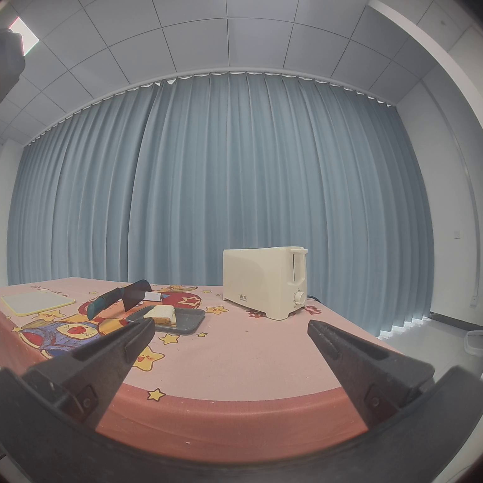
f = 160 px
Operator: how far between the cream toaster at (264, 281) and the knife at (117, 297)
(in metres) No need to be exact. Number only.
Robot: 0.34
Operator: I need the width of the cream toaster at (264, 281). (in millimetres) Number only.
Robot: 149
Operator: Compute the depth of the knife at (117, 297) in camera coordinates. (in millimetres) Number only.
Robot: 313
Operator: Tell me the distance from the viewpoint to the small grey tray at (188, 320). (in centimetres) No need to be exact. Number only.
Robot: 32
